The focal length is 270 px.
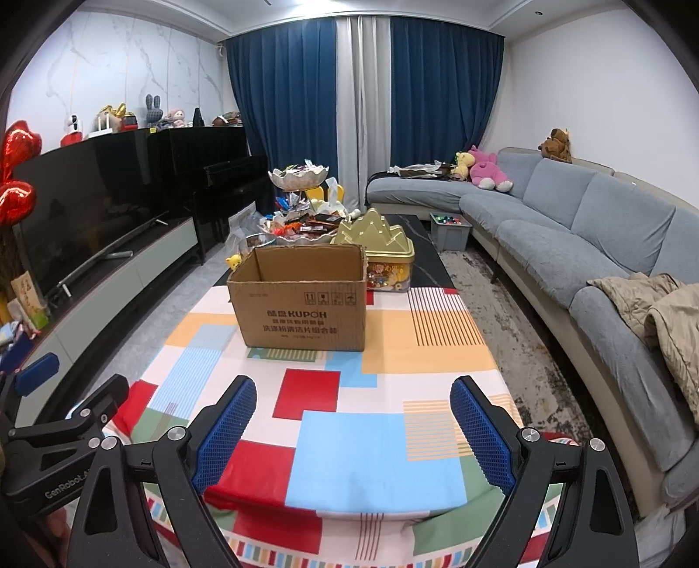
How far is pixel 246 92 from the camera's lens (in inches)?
83.77

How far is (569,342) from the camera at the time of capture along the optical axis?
75.7 cm

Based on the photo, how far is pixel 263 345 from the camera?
19.44 inches

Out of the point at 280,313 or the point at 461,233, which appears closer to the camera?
the point at 280,313

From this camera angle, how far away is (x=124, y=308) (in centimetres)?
105.3

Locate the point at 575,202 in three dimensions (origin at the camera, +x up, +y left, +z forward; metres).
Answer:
(0.645, -1.447, 1.225)

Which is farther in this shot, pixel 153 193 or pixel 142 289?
pixel 153 193

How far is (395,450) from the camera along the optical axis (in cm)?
32.4

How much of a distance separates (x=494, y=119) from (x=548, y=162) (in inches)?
46.42

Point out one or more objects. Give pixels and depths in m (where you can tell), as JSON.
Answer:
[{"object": "grey sectional sofa", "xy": [589, 245]}, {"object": "open brown cardboard box", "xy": [302, 299], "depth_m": 0.428}, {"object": "beige jacket", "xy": [655, 306]}, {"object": "colourful patchwork cloth", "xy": [350, 428], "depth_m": 0.357}, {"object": "gold mountain-shaped tin", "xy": [376, 251], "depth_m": 0.614}, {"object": "tiered white dish stand", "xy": [297, 177], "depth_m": 0.732}]

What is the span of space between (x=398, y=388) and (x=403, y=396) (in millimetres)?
18

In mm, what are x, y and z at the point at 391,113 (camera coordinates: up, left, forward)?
(1938, -395, 2279)

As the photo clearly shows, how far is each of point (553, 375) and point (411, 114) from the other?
2.647 metres

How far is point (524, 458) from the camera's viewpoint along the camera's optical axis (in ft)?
0.203

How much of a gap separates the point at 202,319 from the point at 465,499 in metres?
0.639

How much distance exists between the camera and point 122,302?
3.401 feet

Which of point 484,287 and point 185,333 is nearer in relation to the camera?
point 185,333

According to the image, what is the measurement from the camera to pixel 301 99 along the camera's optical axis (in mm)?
2172
